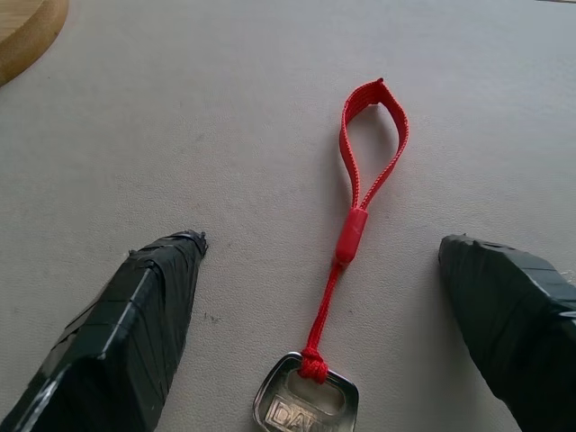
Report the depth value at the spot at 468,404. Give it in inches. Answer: Approx. 3.3 in.
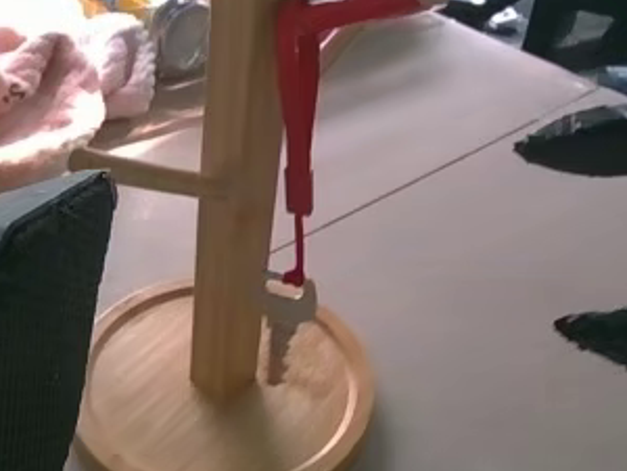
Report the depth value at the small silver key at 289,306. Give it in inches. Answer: Approx. 12.8 in.
